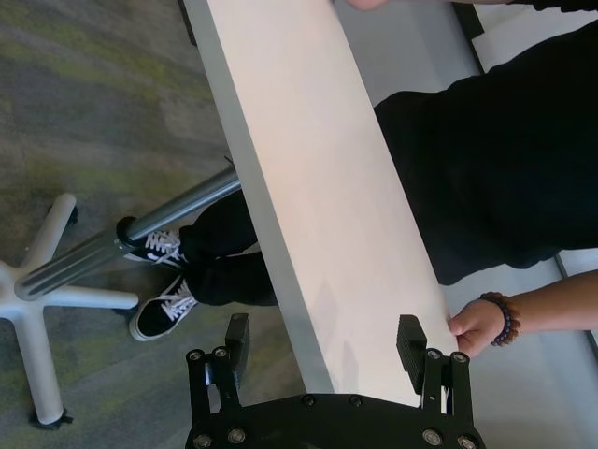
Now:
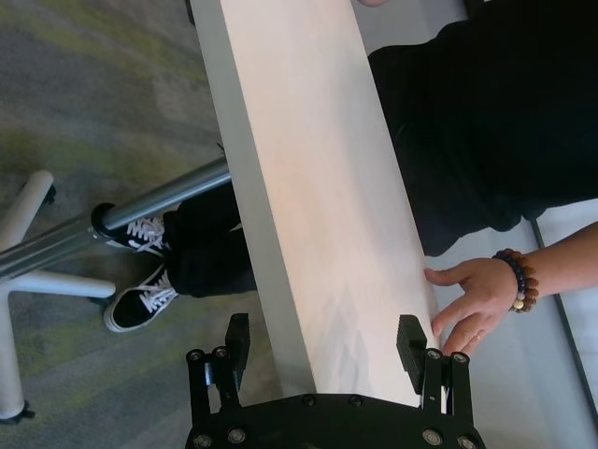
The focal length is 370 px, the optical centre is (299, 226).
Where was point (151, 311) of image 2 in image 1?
[173, 320]
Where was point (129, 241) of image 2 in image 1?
[148, 254]
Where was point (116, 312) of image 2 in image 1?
[140, 322]
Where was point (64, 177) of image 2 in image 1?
[85, 198]
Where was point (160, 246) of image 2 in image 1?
[177, 257]
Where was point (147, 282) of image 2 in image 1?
[167, 292]
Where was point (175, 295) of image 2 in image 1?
[194, 302]
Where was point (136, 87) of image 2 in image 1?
[145, 109]
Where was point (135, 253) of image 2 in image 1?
[154, 266]
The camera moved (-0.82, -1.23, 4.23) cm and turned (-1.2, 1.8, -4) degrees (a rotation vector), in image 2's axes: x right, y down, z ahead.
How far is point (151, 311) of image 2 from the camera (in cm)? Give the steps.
Match in image 1: (173, 320)
Lens distortion: small
With the camera's turn undone = (173, 320) rotated by (1.2, -1.8, 4) degrees = (154, 303)
Shift in y = 303 - 311 = -8 px, too small to triangulate
Depth by eye ~ 94.9 cm
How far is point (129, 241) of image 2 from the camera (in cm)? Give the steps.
Match in image 1: (148, 254)
Lens distortion: small
With the camera's turn undone = (148, 254) rotated by (1.2, -1.8, 4) degrees = (133, 235)
Shift in y = 235 - 241 = -6 px, too small to triangulate
Depth by eye ~ 95.4 cm
